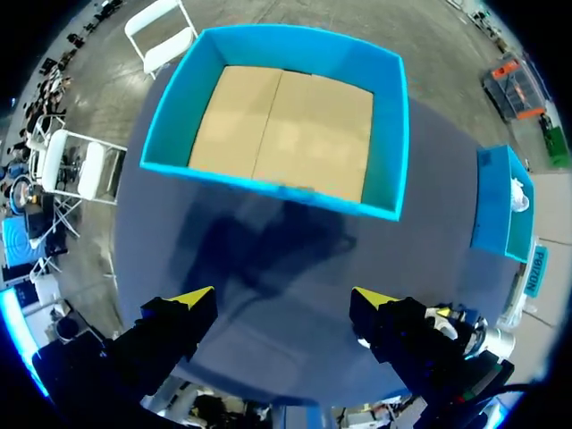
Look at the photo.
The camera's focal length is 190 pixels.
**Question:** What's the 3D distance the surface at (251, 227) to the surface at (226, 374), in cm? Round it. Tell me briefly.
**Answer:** My estimate is 44 cm.

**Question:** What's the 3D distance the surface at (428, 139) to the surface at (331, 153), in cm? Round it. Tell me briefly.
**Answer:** My estimate is 27 cm.

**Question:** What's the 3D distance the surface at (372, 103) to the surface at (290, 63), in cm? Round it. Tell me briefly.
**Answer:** My estimate is 20 cm.

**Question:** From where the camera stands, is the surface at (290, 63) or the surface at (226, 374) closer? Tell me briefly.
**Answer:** The nearer one is the surface at (290, 63).

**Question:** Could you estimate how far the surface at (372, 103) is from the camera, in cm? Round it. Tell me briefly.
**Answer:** Approximately 33 cm.

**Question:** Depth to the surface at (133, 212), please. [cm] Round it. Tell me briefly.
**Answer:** It's 36 cm away.

